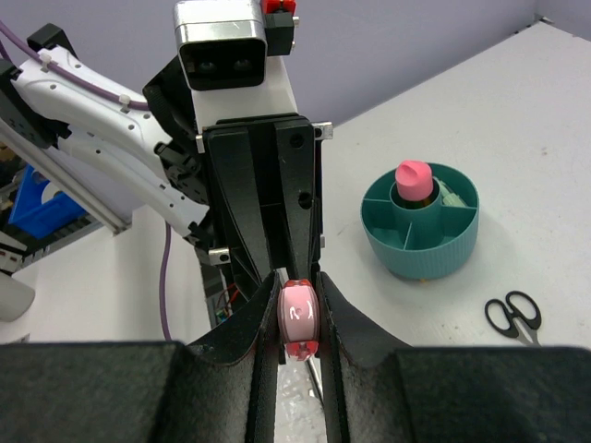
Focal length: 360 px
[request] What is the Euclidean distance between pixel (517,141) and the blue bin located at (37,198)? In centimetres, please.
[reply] 117.9 centimetres
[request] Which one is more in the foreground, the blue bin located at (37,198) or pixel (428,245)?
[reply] Pixel (428,245)
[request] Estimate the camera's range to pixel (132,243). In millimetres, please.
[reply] 767 millimetres
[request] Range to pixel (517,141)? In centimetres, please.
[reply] 59.2 centimetres
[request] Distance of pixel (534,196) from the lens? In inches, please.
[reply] 20.6 inches
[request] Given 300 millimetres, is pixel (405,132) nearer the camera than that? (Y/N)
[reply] N
